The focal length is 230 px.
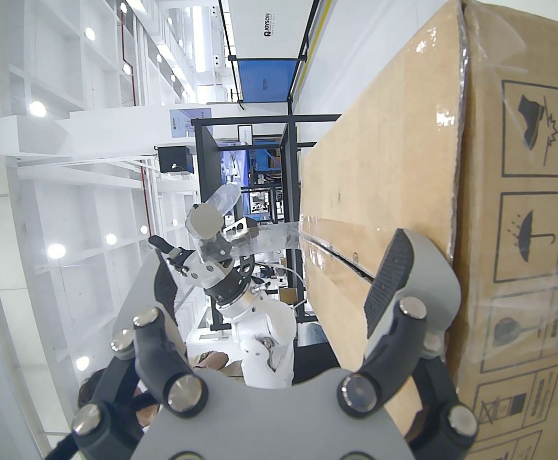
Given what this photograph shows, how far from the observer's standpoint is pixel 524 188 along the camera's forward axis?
0.241 feet

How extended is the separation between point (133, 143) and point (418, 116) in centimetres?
409.8

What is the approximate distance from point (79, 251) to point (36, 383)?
1628 mm

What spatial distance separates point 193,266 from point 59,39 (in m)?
4.623

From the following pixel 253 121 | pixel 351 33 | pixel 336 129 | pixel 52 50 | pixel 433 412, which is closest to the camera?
pixel 433 412

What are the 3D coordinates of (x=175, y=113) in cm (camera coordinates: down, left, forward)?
(-171.0, 154.8, 343.8)

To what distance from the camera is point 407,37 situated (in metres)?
1.186

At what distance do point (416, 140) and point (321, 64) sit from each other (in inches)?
127.54

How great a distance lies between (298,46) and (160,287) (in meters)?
3.836

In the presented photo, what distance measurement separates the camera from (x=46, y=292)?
2785mm

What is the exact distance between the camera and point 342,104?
2190 mm

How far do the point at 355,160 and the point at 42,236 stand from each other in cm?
395.0

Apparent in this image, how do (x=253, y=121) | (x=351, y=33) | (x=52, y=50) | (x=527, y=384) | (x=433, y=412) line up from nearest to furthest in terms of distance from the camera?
1. (x=433, y=412)
2. (x=527, y=384)
3. (x=253, y=121)
4. (x=351, y=33)
5. (x=52, y=50)

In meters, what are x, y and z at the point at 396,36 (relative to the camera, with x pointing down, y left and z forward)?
(-1.158, -0.707, 1.283)

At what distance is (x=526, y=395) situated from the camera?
0.291 feet

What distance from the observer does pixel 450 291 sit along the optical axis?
77 millimetres

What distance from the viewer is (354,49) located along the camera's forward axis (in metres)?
1.827

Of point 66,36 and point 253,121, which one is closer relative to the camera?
point 253,121

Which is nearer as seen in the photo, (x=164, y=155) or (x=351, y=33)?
(x=351, y=33)

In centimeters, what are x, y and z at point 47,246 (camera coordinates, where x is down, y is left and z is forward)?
(22.2, 286.5, 286.0)

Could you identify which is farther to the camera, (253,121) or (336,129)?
(253,121)

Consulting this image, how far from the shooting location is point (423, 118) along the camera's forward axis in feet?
0.297

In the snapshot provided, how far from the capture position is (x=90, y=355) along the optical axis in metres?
3.296
